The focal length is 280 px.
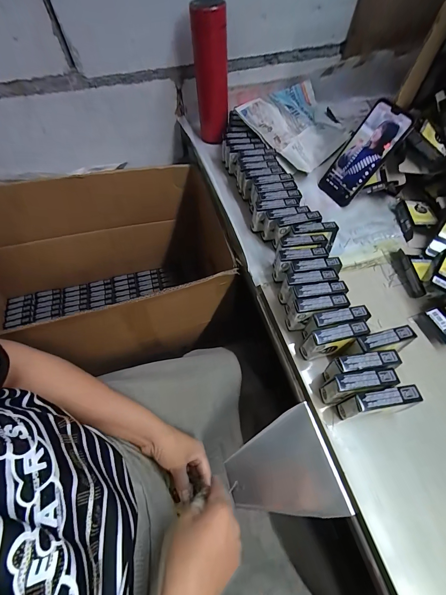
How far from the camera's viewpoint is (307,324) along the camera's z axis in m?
0.376

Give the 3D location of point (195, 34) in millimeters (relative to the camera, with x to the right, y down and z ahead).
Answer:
(-54, -519, 544)

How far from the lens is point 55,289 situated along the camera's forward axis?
831 millimetres

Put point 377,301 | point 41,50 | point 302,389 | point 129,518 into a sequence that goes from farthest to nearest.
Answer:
point 41,50 → point 377,301 → point 302,389 → point 129,518

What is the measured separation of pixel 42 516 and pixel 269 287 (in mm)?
363

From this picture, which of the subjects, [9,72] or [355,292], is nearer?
[355,292]

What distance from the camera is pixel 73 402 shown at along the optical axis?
1.219ft

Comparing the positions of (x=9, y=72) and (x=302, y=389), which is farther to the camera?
(x=9, y=72)

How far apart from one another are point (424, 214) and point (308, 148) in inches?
10.61

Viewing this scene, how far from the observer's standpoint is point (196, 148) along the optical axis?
2.105 feet

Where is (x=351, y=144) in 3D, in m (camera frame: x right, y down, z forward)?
(0.241, -0.287, 0.518)

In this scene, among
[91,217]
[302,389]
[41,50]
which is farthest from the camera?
[91,217]

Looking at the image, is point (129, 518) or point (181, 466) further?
point (181, 466)

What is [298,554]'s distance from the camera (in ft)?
1.260

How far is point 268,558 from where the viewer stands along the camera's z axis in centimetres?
39.1

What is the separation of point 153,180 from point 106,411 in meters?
0.500

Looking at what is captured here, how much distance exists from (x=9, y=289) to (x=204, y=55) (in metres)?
0.765

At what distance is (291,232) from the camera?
0.430 meters

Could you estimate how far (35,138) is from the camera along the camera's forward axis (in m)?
0.602

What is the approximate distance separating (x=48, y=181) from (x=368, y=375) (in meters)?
0.680

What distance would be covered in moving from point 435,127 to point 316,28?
46.3 centimetres

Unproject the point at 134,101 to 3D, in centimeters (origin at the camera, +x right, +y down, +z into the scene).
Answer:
(-18.6, -41.0, 57.8)

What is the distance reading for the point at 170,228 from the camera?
0.789m
